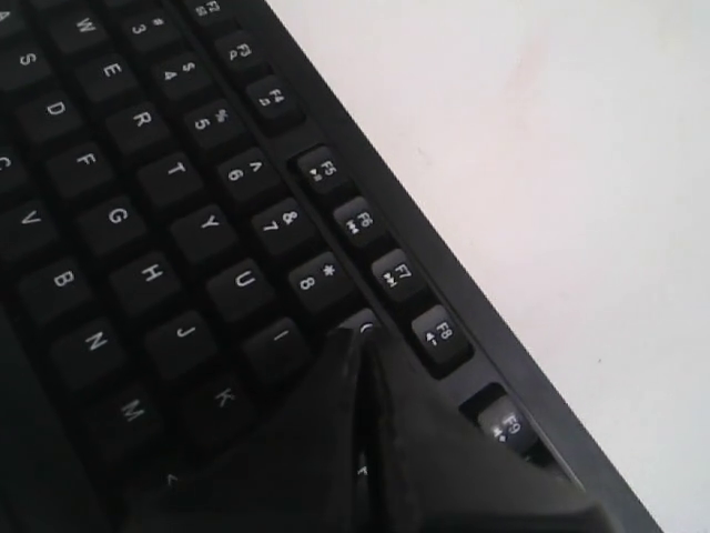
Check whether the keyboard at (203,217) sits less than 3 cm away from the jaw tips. No.
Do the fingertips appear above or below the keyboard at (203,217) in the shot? Below.
